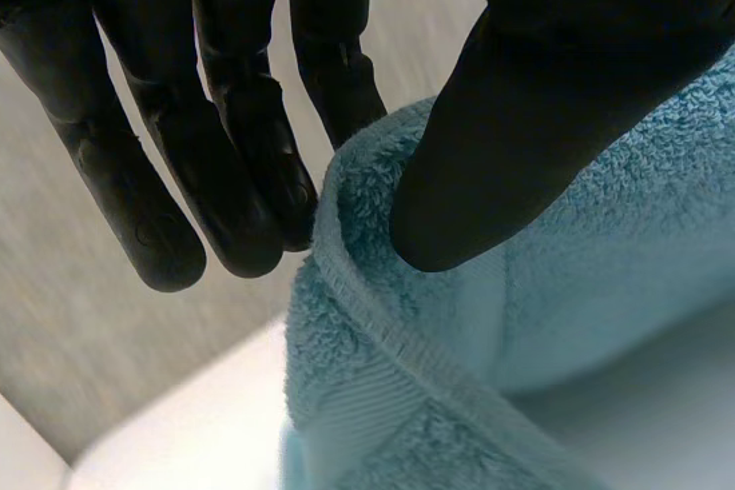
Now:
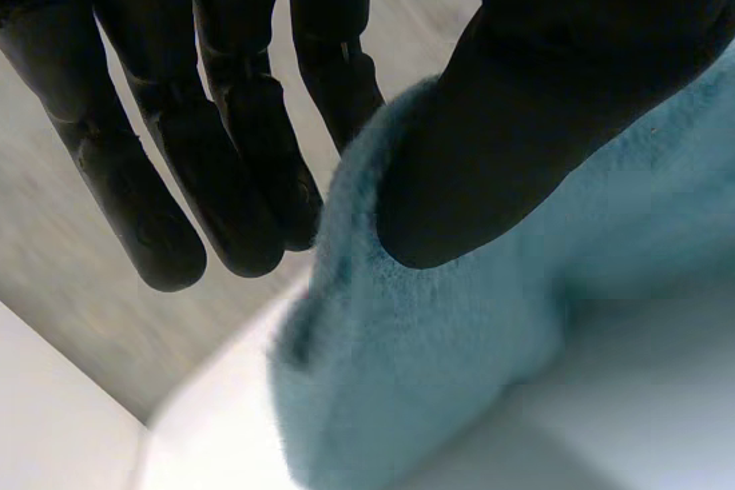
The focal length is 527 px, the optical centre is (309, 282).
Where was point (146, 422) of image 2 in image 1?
[70, 463]
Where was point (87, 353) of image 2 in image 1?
[26, 395]
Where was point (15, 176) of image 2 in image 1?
out of view
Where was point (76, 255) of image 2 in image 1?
[30, 310]
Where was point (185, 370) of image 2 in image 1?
[113, 420]
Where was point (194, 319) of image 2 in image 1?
[129, 377]
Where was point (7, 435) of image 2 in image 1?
out of view
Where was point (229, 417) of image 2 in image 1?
[144, 480]
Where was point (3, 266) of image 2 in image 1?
out of view
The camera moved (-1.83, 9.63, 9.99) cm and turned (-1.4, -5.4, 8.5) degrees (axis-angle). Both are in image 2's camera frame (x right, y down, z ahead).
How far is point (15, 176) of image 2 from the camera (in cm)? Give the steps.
Same point in image 1: out of view, so can't triangulate
Depth ≈ 56.4 cm
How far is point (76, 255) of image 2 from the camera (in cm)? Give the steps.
Same point in image 1: (30, 310)
Lens distortion: small
Without the rotation = (30, 310) rotated by (1.4, 5.4, -8.5) degrees = (97, 332)
Shift in y = 332 − 255 = 77 px
Pixels from centre = 332 − 282 = 50 px
Depth = (focal length × move down − pixels from centre × move ahead) / shift = (527 × 9.63 − 50 × 9.99) / 77 = (5075.01 − 499.5) / 77 = 4575.51 / 77 = 59.4 cm
